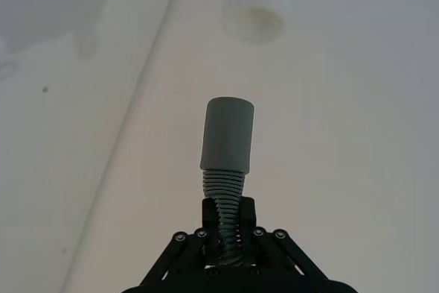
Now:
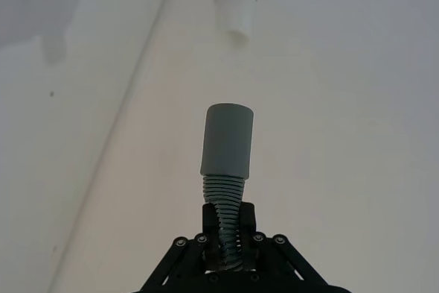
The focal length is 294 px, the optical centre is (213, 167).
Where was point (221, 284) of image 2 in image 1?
on the gripper
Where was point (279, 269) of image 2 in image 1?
on the gripper
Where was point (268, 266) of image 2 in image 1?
on the gripper
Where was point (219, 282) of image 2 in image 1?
on the gripper
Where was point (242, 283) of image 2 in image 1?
on the gripper
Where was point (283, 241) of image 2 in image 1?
on the gripper
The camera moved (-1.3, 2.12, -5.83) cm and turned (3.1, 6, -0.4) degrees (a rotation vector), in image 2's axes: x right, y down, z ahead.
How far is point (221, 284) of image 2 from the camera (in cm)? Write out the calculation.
Match in image 1: it moves with the camera, so can't triangulate
Estimated depth ≈ 10.9 cm
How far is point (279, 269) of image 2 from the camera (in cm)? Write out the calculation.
Match in image 1: it moves with the camera, so can't triangulate
Estimated depth ≈ 13.6 cm
